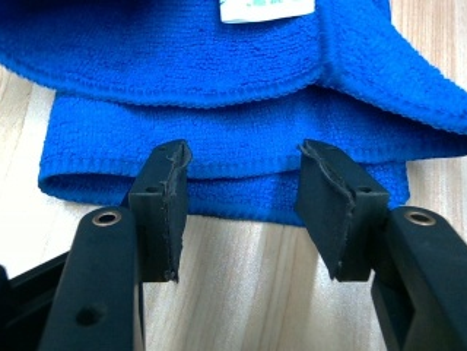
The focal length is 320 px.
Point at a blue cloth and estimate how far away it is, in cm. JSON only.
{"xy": [162, 75], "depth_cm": 10.4}
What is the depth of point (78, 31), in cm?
10.5
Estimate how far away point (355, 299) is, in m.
0.097
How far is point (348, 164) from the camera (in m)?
0.082
